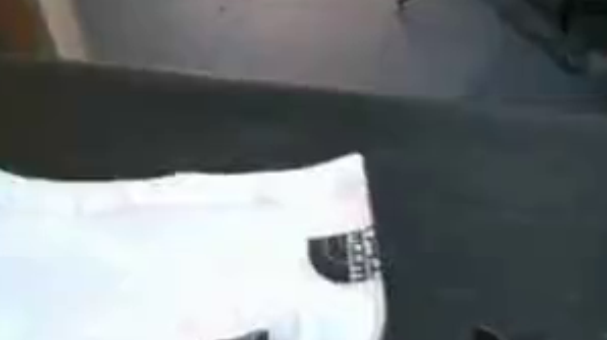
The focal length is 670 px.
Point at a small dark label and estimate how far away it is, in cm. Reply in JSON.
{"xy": [343, 255], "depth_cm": 25.7}
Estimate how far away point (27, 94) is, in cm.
34.6
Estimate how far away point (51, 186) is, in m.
0.287
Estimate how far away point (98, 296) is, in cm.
24.3
